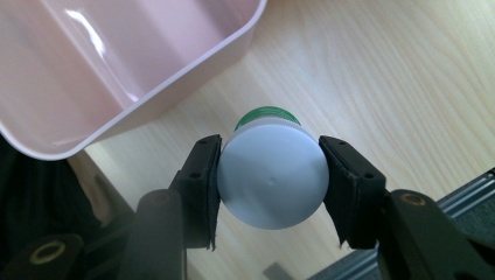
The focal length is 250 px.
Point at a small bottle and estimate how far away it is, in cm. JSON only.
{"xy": [272, 172], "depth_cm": 8.5}
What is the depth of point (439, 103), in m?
0.26
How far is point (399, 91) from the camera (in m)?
0.25
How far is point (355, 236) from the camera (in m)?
0.07
